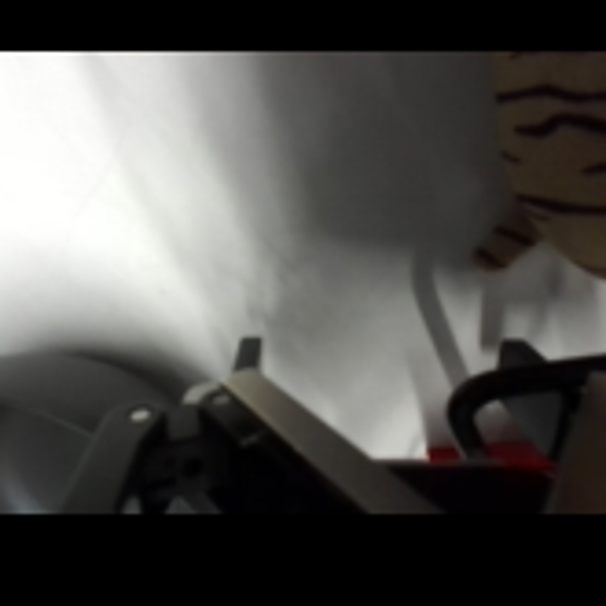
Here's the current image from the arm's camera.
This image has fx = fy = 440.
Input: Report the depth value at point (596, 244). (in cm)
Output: I'd estimate 12 cm.
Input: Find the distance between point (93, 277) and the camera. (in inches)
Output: 7 in, roughly.
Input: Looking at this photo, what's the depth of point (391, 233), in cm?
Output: 16 cm, roughly.
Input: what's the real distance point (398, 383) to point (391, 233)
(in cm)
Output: Looks like 6 cm.
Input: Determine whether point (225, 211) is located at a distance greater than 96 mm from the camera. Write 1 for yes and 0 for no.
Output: 1
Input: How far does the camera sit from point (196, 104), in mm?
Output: 149 mm or so.
